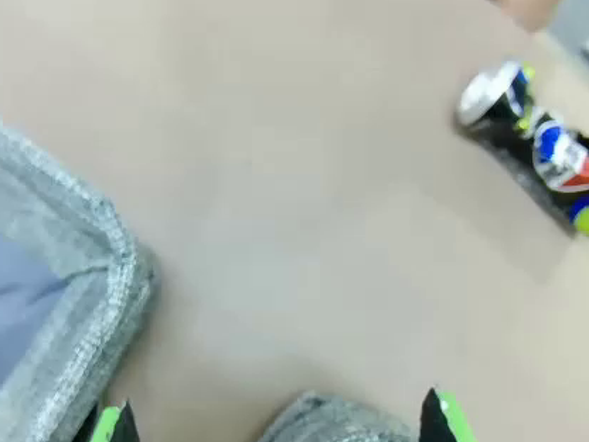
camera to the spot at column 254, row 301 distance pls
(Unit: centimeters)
It's 24.9 cm away.
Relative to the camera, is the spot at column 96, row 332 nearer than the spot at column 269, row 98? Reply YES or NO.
YES.
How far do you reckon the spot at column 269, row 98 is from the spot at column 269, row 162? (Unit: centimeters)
3.7 cm or so.
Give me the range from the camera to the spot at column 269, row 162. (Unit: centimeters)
I'd say 26.8 cm.
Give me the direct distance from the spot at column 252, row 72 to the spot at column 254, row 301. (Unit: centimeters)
I'd say 12.4 cm.
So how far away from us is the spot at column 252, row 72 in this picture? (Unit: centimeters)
Depth: 27.8 cm.
